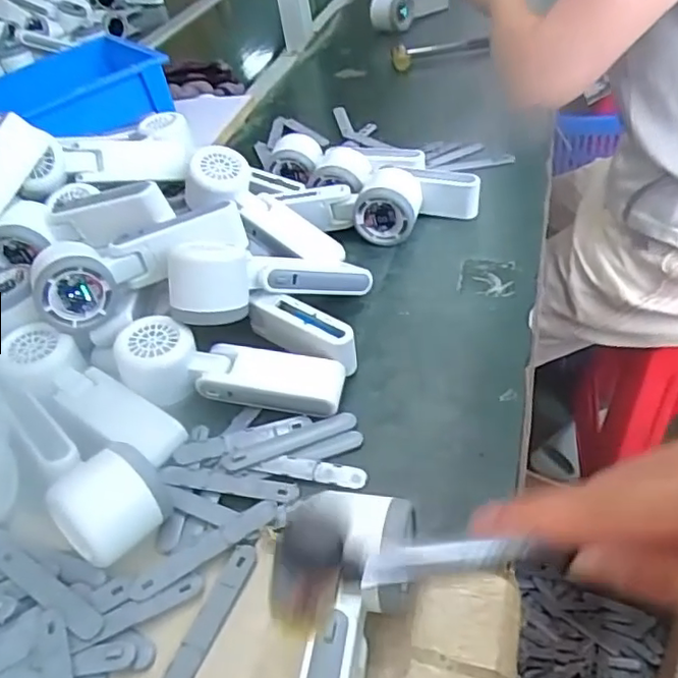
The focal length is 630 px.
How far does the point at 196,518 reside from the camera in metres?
0.40

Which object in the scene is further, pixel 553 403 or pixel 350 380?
pixel 553 403

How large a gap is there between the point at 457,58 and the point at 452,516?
0.76 m

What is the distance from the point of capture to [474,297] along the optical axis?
53.1cm

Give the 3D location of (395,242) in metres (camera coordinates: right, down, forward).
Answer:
(0.053, -0.091, 0.596)

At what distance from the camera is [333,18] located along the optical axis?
3.679 feet

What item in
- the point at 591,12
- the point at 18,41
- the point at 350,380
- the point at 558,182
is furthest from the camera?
the point at 18,41

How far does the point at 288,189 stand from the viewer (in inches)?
24.92

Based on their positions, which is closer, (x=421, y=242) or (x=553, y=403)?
(x=421, y=242)

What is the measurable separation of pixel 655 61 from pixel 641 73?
0.055 ft

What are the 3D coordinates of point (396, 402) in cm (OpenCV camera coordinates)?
(4.2, 4.6, 46.2)

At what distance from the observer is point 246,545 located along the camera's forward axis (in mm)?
381

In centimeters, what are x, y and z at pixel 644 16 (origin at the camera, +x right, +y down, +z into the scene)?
(28.4, -29.9, 58.7)

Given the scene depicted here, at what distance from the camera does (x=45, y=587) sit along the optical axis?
369 mm

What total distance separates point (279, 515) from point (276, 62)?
0.88 metres

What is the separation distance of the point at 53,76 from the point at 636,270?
0.81 meters

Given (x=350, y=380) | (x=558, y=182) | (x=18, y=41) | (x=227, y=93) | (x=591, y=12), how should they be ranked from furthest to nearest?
(x=18, y=41) → (x=558, y=182) → (x=227, y=93) → (x=591, y=12) → (x=350, y=380)

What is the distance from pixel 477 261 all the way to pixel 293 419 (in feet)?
0.76

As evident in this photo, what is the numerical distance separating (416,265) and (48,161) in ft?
1.13

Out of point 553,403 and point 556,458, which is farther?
point 553,403

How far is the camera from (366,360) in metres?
0.49

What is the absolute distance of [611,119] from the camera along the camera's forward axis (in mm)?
1409

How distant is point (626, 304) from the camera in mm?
800
